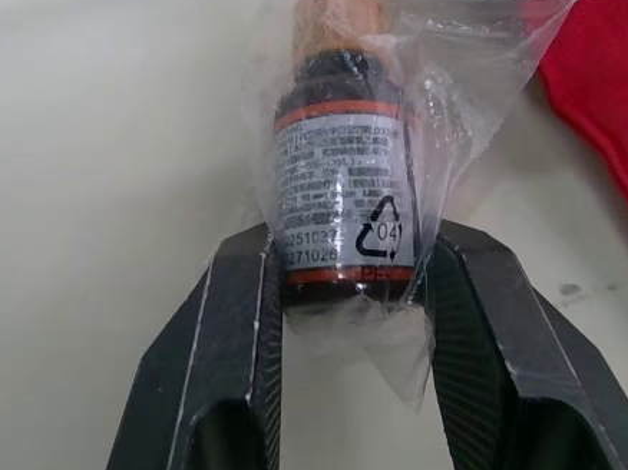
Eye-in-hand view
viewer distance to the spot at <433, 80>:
10.0 cm.
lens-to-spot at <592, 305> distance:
11.6 cm.
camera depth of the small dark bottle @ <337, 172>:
8.4 cm.
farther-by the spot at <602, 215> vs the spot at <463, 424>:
5.1 cm.
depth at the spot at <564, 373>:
6.1 cm.
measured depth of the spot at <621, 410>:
6.0 cm.
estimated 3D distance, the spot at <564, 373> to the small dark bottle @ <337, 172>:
4.0 cm.
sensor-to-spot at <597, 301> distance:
11.6 cm.
